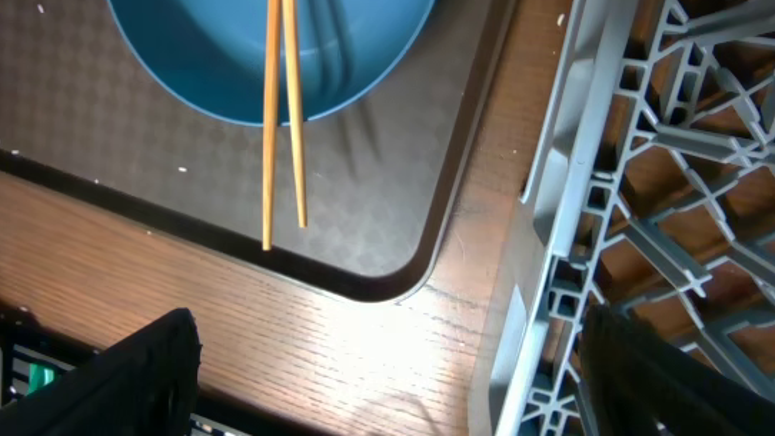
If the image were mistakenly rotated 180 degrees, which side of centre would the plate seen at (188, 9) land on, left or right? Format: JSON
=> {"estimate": "right"}
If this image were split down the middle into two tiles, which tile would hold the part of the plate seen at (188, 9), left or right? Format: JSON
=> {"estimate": "left"}
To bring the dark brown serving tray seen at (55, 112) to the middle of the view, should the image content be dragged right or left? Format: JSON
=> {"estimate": "right"}
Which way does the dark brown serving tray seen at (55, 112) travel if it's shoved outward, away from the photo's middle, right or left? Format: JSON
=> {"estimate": "left"}
